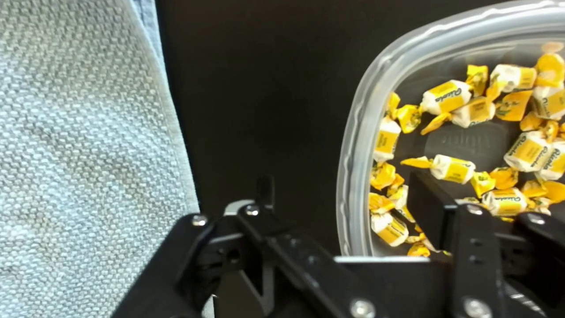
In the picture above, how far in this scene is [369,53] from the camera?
18.9 centimetres

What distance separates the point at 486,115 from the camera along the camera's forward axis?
0.182 m

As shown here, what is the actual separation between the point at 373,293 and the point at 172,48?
6.56 inches

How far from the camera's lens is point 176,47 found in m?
0.183

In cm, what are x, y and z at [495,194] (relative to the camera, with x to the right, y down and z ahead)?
(13.0, 2.2, 20.1)

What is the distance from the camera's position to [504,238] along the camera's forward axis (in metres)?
0.113

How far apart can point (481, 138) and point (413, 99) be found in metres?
0.054

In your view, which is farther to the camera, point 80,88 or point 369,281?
point 80,88

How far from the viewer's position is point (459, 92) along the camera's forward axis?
0.178 meters

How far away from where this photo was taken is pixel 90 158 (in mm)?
193

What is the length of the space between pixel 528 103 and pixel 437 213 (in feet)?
0.353

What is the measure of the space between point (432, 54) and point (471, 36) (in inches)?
0.87

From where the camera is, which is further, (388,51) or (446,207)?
(388,51)

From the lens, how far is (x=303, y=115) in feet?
0.648

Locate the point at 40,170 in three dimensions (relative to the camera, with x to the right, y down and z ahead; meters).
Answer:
(-0.146, 0.006, 0.194)

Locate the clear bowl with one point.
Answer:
[359,145]

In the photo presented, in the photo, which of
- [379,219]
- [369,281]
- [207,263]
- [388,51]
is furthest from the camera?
[379,219]

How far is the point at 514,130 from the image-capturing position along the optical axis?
20.0 cm
